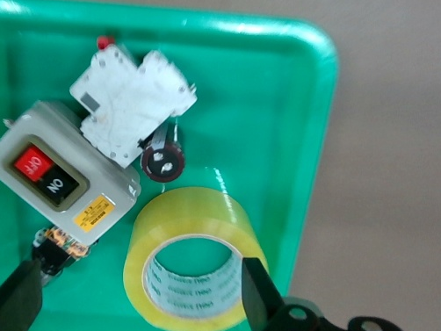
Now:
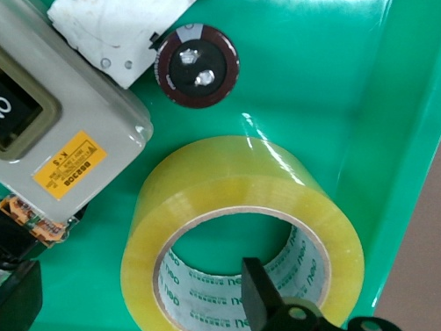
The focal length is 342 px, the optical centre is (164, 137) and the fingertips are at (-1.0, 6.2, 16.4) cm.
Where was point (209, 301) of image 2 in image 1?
[180, 293]
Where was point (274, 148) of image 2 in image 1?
[217, 196]
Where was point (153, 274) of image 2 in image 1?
[143, 275]
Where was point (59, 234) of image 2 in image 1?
[84, 252]
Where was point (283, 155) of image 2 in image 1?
[221, 201]
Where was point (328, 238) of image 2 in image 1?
[247, 254]
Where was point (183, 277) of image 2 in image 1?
[164, 278]
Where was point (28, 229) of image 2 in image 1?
[64, 249]
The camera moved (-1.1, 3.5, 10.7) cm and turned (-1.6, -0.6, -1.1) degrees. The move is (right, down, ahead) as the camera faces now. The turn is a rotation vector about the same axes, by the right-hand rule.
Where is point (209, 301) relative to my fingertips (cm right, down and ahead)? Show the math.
In image 1: (180, 293)
Lens distortion: small
Without the rotation = (180, 293) rotated by (1.6, 0.6, 1.1) degrees = (181, 282)
Shift in x = 181 - 209 = -28 px
Pixels from centre = 181 - 164 = 17 px
Depth = (focal length · move right - pixels from centre · move ahead) / shift = (342 · (-1.1) - 17 · 10.7) / (-28) = (-376.2 - 181.9) / (-28) = -558.1 / (-28) = 19.9 cm
Right of the camera ≈ 2.6 cm
Down from the camera ≈ 9.7 cm
Offset = (right, down, depth) - fingertips = (2.6, 9.7, 19.9) - (-1.0, 6.2, 16.4) = (3.6, 3.5, 3.5) cm
Is that point where the fingertips would close? no
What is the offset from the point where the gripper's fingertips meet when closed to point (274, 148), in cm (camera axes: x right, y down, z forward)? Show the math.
In image 1: (217, 196)
Lens distortion: small
Without the rotation = (217, 196) rotated by (1.6, 0.6, 1.1) degrees = (219, 187)
Shift in x = 219 - 274 = -55 px
Pixels from centre = 219 - 164 = 55 px
Depth = (focal length · move right - pixels from centre · move ahead) / shift = (342 · (-1.1) - 55 · 10.7) / (-55) = (-376.2 - 588.5) / (-55) = -964.7 / (-55) = 17.5 cm
Right of the camera = (x - centre x) · depth / focal length = (274 - 164) · 17.5 / 342 = 5.6 cm
Down from the camera = (y - centre y) · depth / focal length = (148 - 137) · 17.5 / 342 = 0.6 cm
Offset = (right, down, depth) - fingertips = (5.6, 0.6, 17.5) - (-1.0, 6.2, 16.4) = (6.6, -5.6, 1.1) cm
Is that point where the fingertips would close? no
